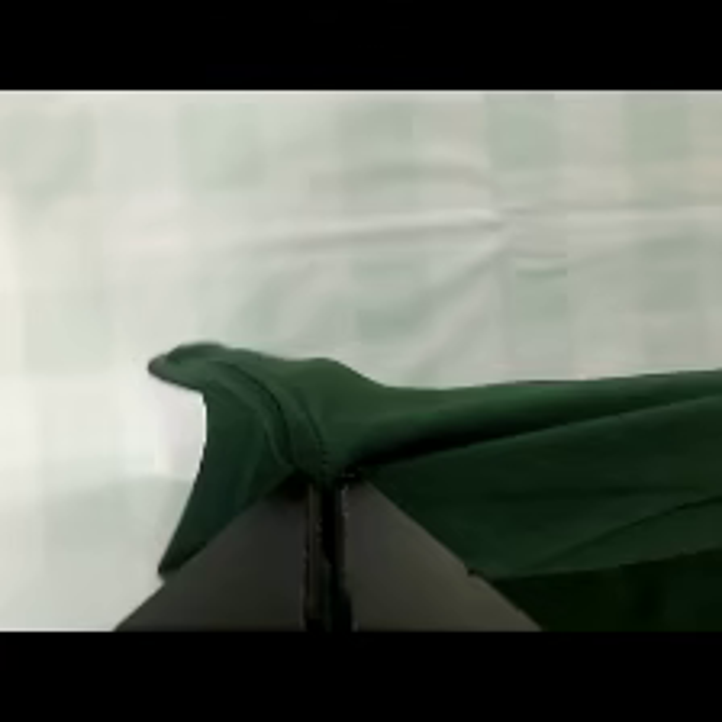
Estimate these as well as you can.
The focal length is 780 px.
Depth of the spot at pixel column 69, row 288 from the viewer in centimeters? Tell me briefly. Looks like 35.2 cm.
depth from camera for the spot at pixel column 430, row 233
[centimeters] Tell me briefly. 38.0 cm or so.
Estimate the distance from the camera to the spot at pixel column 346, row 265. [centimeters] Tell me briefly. 37.3 cm, roughly.
